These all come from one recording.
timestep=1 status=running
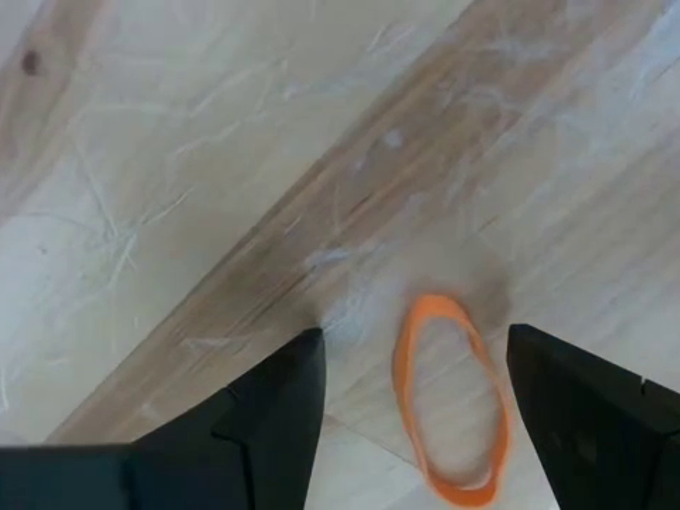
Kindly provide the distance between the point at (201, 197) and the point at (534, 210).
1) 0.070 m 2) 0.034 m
1
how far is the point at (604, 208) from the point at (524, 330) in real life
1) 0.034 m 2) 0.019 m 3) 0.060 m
1
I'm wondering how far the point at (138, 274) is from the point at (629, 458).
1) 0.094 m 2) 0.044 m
1
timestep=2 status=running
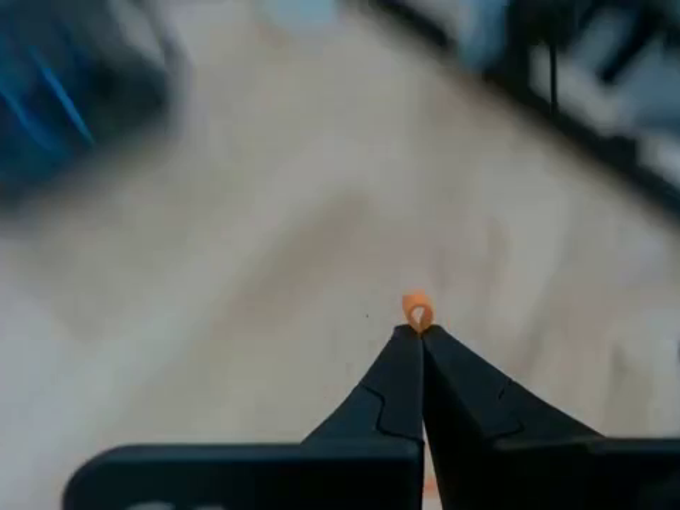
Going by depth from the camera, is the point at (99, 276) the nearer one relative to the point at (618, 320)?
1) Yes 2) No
1
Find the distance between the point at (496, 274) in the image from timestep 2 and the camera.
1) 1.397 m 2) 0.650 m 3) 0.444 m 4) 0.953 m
3
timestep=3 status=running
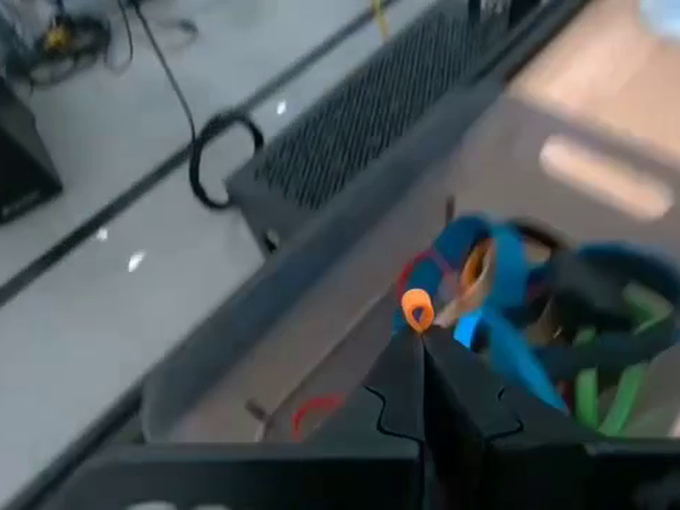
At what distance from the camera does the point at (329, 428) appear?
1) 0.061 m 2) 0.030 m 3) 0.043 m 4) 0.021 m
1
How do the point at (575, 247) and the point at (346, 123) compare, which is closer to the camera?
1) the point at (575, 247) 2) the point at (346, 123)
1
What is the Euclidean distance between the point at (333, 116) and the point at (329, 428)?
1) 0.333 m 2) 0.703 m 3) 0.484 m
2
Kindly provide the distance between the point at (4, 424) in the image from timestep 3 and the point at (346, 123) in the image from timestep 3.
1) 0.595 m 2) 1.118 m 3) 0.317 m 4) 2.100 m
2
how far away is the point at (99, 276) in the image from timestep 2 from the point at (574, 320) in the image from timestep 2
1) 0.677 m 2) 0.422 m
2
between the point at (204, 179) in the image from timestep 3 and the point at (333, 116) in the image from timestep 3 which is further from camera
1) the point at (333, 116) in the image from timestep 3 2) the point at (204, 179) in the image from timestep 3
2
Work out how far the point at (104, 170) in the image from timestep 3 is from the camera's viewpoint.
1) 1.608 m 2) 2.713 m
1
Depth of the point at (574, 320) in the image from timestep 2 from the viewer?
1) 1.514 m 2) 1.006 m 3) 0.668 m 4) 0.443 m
4
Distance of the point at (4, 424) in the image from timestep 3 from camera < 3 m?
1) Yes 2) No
1
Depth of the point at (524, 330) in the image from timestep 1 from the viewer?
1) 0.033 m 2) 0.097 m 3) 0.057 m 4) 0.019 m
2
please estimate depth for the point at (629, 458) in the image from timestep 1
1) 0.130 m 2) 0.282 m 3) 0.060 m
3
